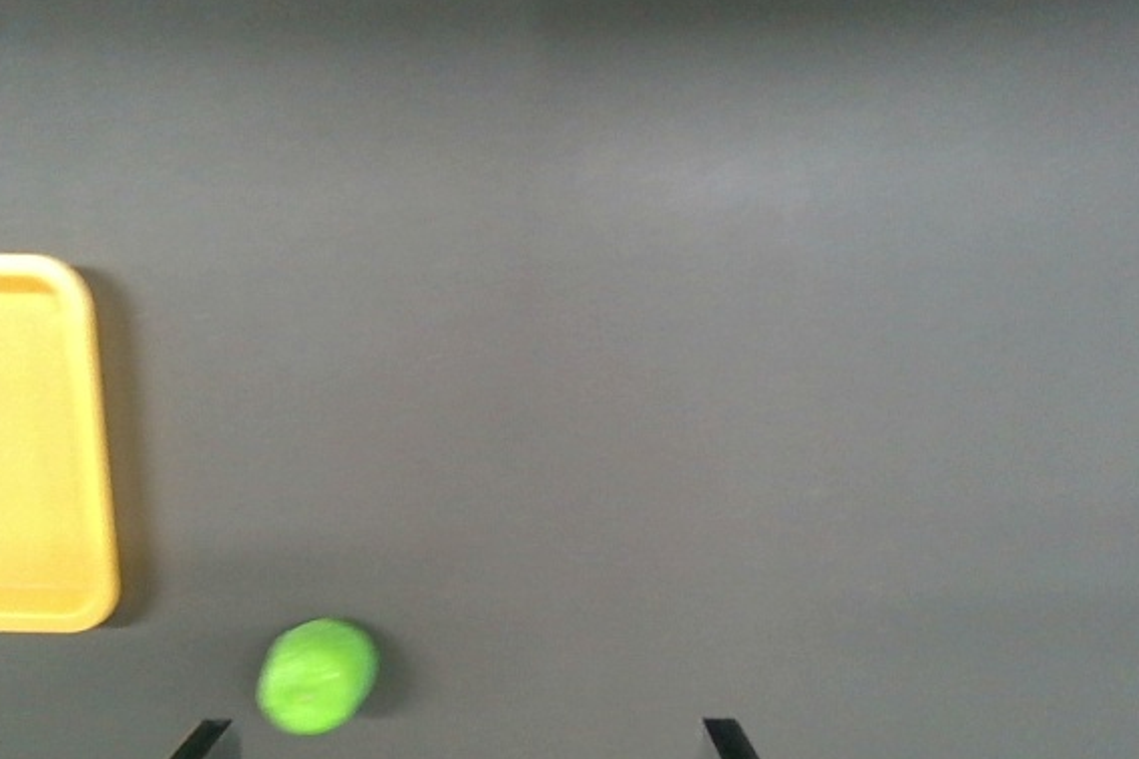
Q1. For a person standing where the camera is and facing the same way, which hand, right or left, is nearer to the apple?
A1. left

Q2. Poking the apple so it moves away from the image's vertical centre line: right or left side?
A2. right

